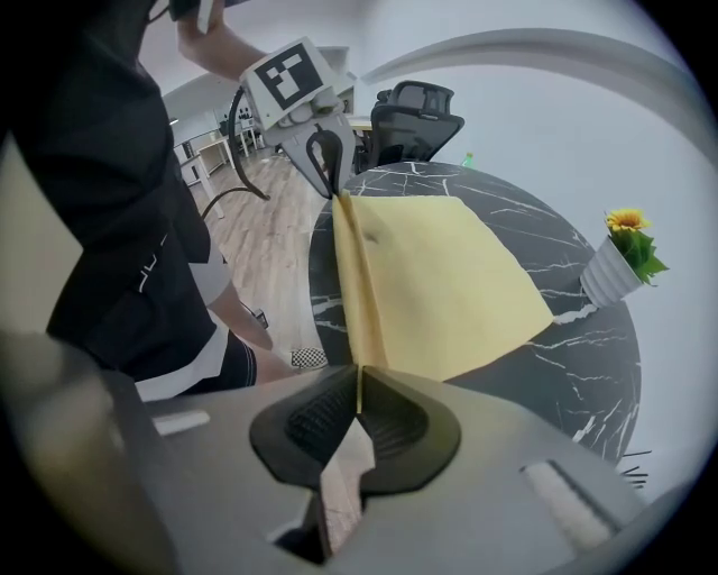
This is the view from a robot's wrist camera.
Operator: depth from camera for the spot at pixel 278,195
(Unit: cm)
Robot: 177.3 centimeters from the camera.
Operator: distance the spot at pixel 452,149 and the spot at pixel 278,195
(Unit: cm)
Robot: Roughly 184.3 centimeters in a straight line.
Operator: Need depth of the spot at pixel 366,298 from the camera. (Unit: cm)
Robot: 15.0 centimeters from the camera.
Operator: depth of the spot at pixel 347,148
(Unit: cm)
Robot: The camera is 19.0 centimeters from the spot at pixel 347,148.
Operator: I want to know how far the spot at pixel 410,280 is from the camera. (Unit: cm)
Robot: 16.2 centimeters from the camera.
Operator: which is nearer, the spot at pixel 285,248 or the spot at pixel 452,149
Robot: The spot at pixel 452,149 is closest.
